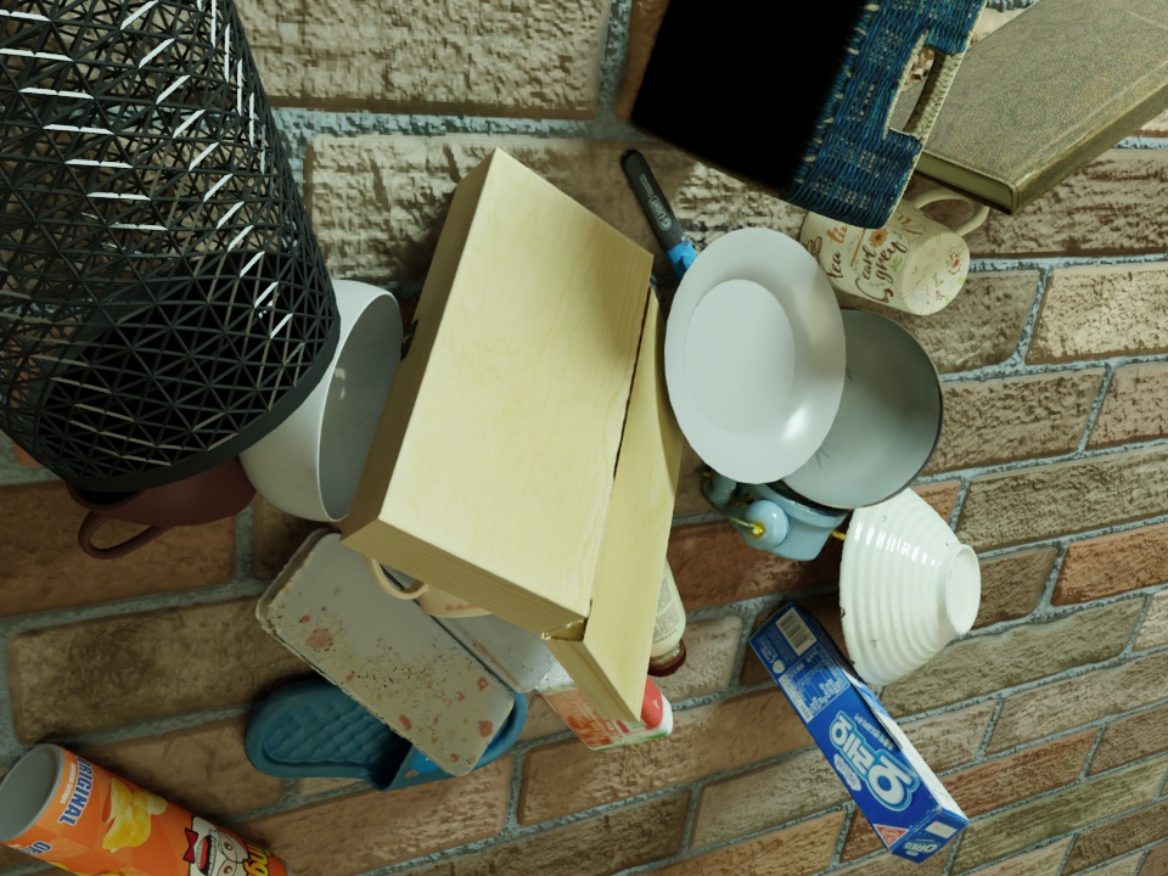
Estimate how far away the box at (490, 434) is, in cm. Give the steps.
Edge pixels: (497, 150), (637, 718)
Physical span ≈ 34.3 cm
Span in the image = √((637 - 497)² + (718 - 150)²) = 585 px
Focal length ≈ 1120 px
Distance from the camera = focal length × physical span / span in the image = 1120 × 34.3 / 585 = 65.7 cm
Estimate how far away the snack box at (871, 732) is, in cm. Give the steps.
Edge pixels: (769, 617), (941, 848)
Physical span ≈ 23.6 cm
Span in the image = √((941 - 769)² + (848 - 617)²) = 288 px
Distance from the camera = focal length × physical span / span in the image = 1120 × 23.6 / 288 = 91.8 cm
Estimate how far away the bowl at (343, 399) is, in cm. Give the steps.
Edge pixels: (364, 282), (287, 514)
Physical span ≈ 13.7 cm
Span in the image = √((364 - 287)² + (514 - 282)²) = 244 px
Distance from the camera = focal length × physical span / span in the image = 1120 × 13.7 / 244 = 62.9 cm
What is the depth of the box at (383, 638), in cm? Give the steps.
Edge pixels: (291, 559), (508, 717)
Physical span ≈ 18.2 cm
Span in the image = √((508 - 291)² + (717 - 559)²) = 268 px
Distance from the camera = focal length × physical span / span in the image = 1120 × 18.2 / 268 = 76.1 cm
